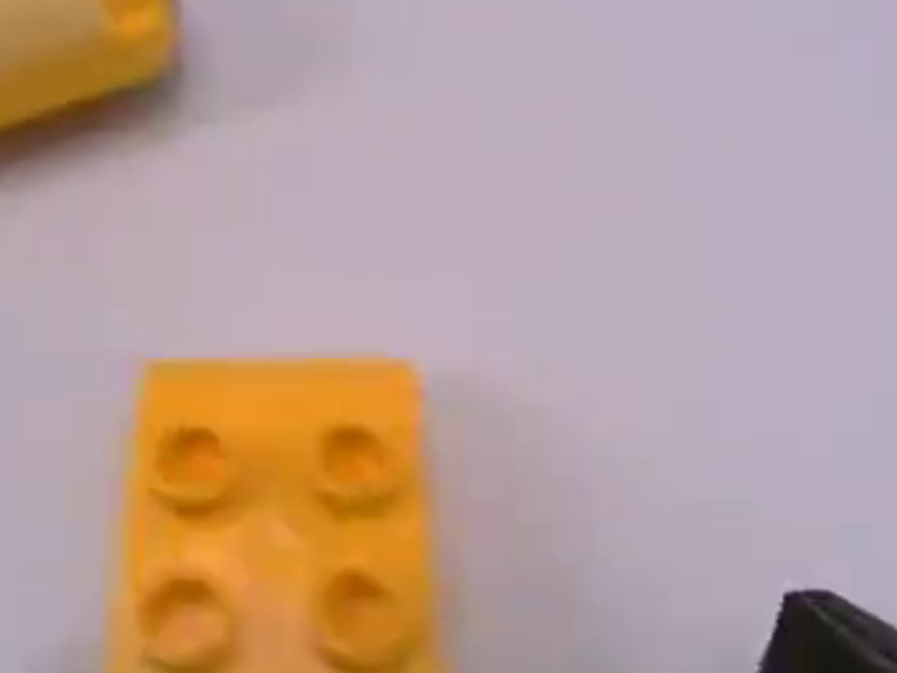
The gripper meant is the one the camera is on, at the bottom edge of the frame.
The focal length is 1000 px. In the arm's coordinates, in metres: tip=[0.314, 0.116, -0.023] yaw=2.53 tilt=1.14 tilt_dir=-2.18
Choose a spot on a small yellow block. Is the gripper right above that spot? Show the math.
Small yellow block: pixel (273, 559)
Going straight down, the gripper lands at: (317, 653)
Offset right in the image ≈ -0.005 m
Offset up in the image ≈ 0.007 m
Image right, in the arm's axes = (cos(yaw), sin(yaw)) = (cos(2.53), sin(2.53)) = (-0.819, 0.574)
Image up, in the arm's axes = (-sin(yaw), cos(yaw)) = (-0.574, -0.819)
Move = offset right · image right + offset up · image up = -0.005 · (-0.819, 0.574) + 0.007 · (-0.574, -0.819) = (0.000, -0.009) m
Goal = tip + move = (0.314, 0.116) + (0.000, -0.009) = (0.314, 0.107) m
Length of the move = √(0.000² + (-0.009)²) = 0.009 m
Lined up (within 0.02 m)? 0.009 < 0.02, so yes
